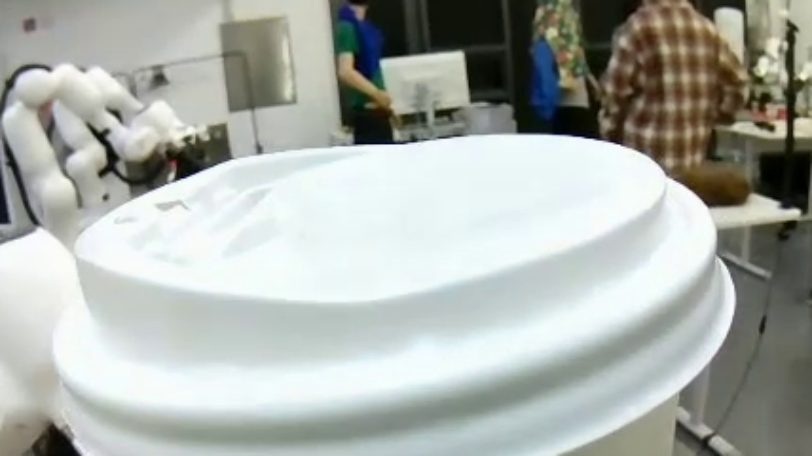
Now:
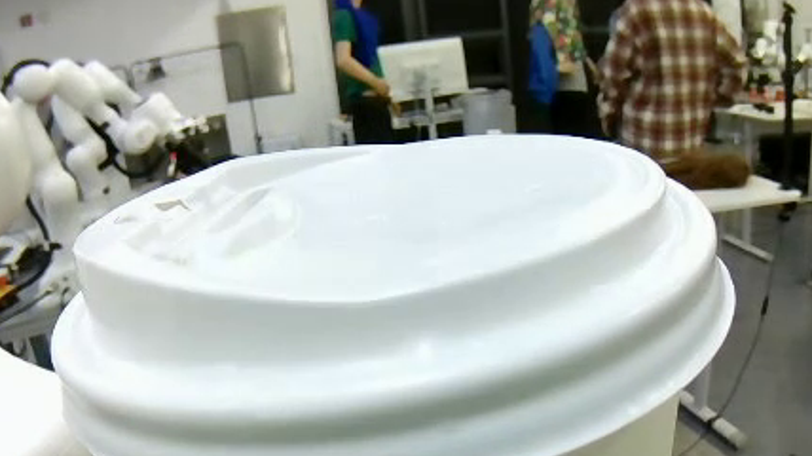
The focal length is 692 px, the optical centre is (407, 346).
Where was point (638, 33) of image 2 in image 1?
[641, 49]
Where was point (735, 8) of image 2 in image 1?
[737, 26]
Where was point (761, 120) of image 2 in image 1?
[762, 138]
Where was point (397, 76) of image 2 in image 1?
[399, 89]
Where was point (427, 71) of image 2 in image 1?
[429, 84]
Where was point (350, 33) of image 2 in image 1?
[352, 44]
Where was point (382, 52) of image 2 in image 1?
[384, 64]
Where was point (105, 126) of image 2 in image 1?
[106, 132]
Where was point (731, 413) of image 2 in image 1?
[727, 430]
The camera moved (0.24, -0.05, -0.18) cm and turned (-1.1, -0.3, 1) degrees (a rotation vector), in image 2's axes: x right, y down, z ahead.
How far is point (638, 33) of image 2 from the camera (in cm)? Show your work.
Match in image 1: (641, 49)
Lens distortion: too large to triangulate
Estimated depth ≈ 211.1 cm
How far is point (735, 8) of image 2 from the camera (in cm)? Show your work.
Match in image 1: (737, 26)
Lens distortion: too large to triangulate
Estimated depth ≈ 580.0 cm
